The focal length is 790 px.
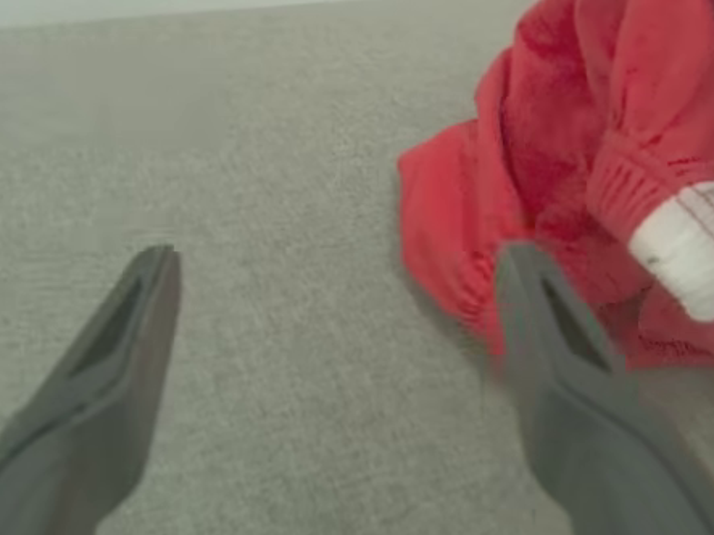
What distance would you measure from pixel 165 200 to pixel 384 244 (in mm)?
73

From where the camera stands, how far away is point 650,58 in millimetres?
170

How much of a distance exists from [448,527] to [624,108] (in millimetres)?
103

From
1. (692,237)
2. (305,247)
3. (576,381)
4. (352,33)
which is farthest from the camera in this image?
(352,33)

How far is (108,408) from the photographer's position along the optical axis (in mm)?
81

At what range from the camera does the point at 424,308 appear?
0.230m

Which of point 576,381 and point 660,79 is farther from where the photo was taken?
point 660,79

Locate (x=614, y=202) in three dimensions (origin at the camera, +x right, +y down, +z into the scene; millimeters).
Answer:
(55, -14, 169)

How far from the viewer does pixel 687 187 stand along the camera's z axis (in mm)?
159

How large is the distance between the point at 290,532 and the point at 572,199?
0.113 m

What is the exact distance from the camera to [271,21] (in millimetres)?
381

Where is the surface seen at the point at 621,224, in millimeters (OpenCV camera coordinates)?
(56, -9, 166)

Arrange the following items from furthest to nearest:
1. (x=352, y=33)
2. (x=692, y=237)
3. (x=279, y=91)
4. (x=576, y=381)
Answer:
(x=352, y=33)
(x=279, y=91)
(x=692, y=237)
(x=576, y=381)

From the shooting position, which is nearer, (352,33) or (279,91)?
(279,91)

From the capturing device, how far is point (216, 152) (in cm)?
27.7

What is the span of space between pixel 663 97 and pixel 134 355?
129 mm

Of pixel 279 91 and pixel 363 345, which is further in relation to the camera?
pixel 279 91

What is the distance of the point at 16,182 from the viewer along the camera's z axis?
0.251m

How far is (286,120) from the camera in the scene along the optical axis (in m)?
0.299

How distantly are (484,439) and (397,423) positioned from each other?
2.3 centimetres

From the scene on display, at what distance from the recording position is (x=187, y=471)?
18.1cm

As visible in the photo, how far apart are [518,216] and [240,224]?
0.088 metres

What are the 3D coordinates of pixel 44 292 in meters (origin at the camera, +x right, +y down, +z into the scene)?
(-0.087, 0.007, 0.214)
